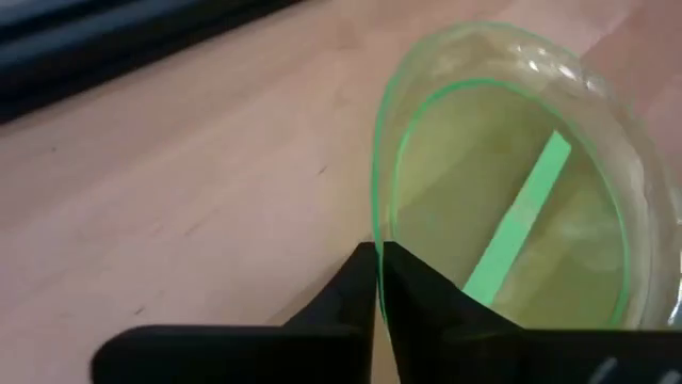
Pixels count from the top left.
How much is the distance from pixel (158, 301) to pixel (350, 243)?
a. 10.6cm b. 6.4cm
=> b
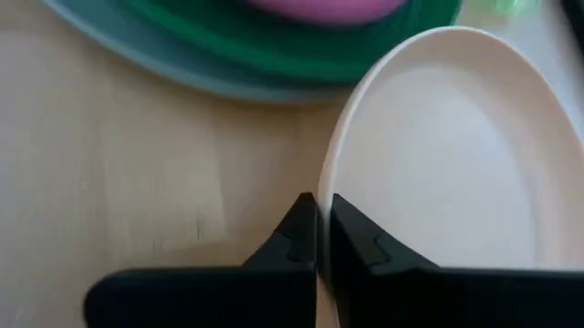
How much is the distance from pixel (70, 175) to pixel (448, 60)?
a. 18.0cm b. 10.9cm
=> a
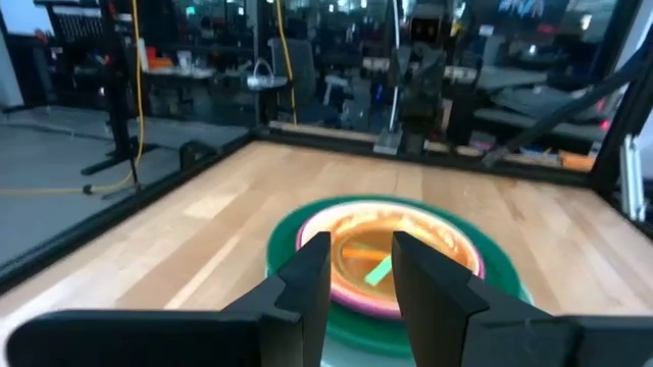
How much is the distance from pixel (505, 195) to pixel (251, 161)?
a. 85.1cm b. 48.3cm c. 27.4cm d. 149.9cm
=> b
